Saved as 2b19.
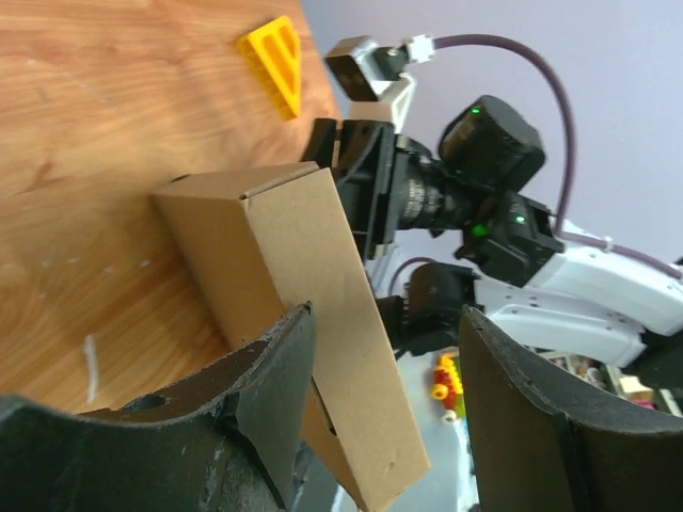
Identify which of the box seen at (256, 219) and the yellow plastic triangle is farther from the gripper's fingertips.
the yellow plastic triangle

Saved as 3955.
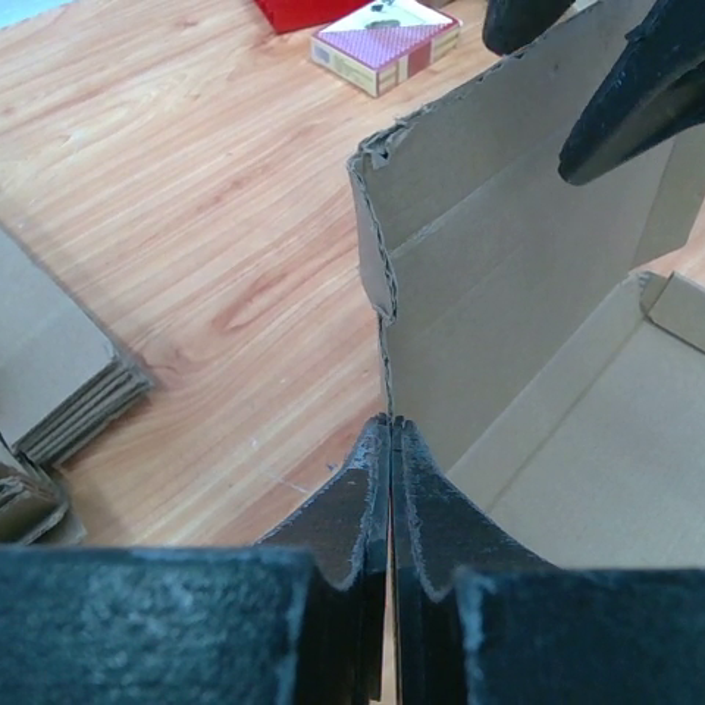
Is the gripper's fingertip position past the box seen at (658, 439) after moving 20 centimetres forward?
yes

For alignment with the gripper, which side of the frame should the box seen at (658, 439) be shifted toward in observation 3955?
left

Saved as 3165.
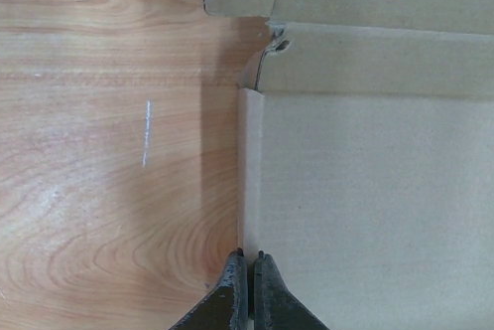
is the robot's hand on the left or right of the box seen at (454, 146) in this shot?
left

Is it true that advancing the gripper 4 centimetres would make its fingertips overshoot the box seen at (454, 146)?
no

